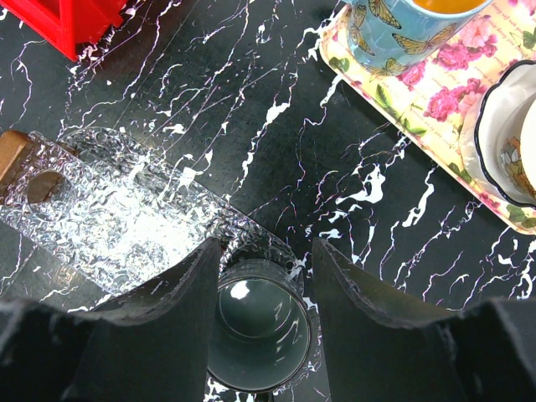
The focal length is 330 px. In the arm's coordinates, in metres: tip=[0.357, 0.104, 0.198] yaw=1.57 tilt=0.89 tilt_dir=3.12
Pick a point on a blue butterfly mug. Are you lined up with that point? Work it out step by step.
Blue butterfly mug: at (394, 33)
Spot straight below the gripper: (264, 226)
Gap right in the image ≈ 0.099 m
Gap up in the image ≈ 0.151 m
Image right, in the arm's axes = (cos(yaw), sin(yaw)) = (cos(1.57), sin(1.57)) = (0.001, 1.000)
Image up, in the arm's axes = (-sin(yaw), cos(yaw)) = (-1.000, 0.001)
Move = gap right * image right + gap up * image up = 0.099 * (0.001, 1.000) + 0.151 * (-1.000, 0.001) = (-0.151, 0.099) m
Target = tip + move = (0.357, 0.104) + (-0.151, 0.099) = (0.206, 0.203) m
Distance to move = sqrt((-0.151)^2 + 0.099^2) = 0.181 m
Lined up (within 0.02 m)? 0.181 >= 0.02, so no
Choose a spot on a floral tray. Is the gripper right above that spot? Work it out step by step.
Floral tray: at (427, 100)
Spot straight below the gripper: (264, 226)
Gap right in the image ≈ 0.166 m
Gap up in the image ≈ 0.127 m
Image right, in the arm's axes = (cos(yaw), sin(yaw)) = (cos(1.57), sin(1.57)) = (0.001, 1.000)
Image up, in the arm's axes = (-sin(yaw), cos(yaw)) = (-1.000, 0.001)
Move = gap right * image right + gap up * image up = 0.166 * (0.001, 1.000) + 0.127 * (-1.000, 0.001) = (-0.127, 0.166) m
Target = tip + move = (0.357, 0.104) + (-0.127, 0.166) = (0.230, 0.270) m
Distance to move = sqrt((-0.127)^2 + 0.166^2) = 0.209 m
Lined up (within 0.02 m)? 0.209 >= 0.02, so no
